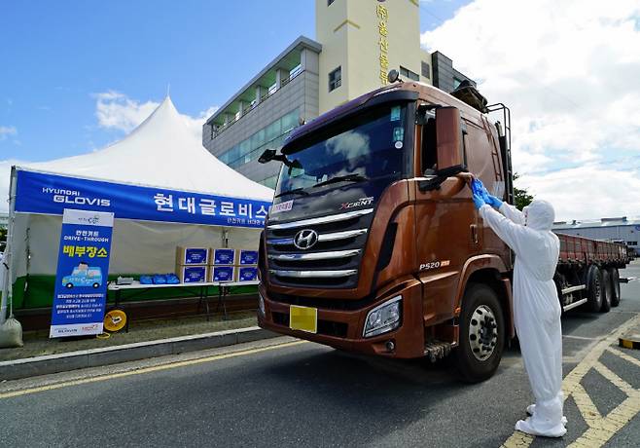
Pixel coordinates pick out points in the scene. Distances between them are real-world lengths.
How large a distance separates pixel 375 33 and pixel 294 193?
23895 millimetres

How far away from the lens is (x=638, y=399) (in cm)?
310

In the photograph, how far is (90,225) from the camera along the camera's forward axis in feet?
18.4

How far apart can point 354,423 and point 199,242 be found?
21.4 ft

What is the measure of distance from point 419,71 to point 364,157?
88.0ft

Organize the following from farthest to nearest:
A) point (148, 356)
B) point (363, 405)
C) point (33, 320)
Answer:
point (33, 320)
point (148, 356)
point (363, 405)

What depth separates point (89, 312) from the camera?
18.0ft

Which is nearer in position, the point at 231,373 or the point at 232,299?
the point at 231,373

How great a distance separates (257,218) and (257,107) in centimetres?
2526

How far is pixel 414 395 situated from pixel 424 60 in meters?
29.0

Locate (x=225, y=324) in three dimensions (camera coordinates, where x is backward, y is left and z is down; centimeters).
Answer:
(-630, 166, 176)

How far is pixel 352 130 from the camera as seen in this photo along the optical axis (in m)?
3.47

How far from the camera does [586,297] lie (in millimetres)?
6969

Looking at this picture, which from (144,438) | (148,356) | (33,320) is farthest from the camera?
(33,320)

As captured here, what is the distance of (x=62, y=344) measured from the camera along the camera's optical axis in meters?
5.12

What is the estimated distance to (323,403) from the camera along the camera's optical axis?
310 cm

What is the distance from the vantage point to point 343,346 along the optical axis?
112 inches

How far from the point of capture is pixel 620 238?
57.1m

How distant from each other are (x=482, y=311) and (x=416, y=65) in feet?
87.6

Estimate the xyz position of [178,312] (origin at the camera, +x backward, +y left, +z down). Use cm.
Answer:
(-756, 298, 185)

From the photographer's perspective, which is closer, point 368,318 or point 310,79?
point 368,318

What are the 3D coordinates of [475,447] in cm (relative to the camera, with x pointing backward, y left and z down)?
(-236, -102, 146)

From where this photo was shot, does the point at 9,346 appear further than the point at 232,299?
No
